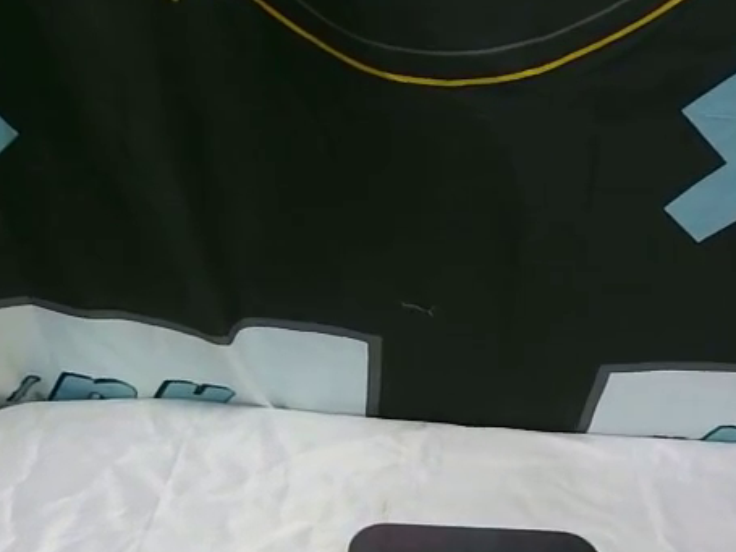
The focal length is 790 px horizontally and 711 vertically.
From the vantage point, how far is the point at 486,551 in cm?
58.5

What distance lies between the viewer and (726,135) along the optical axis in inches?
20.15

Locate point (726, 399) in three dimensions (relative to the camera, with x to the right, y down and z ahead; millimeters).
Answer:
(329, 125, 680)

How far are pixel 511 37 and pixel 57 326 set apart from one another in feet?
1.49

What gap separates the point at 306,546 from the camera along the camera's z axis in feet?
1.95

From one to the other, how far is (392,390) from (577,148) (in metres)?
0.30

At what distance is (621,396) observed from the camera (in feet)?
2.21

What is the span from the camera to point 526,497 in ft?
2.13

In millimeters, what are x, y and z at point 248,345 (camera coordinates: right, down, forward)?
(-99, 67, 681)

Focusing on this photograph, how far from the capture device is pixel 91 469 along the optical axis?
654 millimetres

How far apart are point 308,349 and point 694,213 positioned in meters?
0.34

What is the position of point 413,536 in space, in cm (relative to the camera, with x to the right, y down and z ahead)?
(3.6, 22.6, 59.8)

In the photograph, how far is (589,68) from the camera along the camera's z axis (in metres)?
0.48

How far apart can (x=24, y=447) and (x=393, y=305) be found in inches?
12.96

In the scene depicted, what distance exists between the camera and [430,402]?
0.69 metres

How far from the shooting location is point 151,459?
0.67 meters
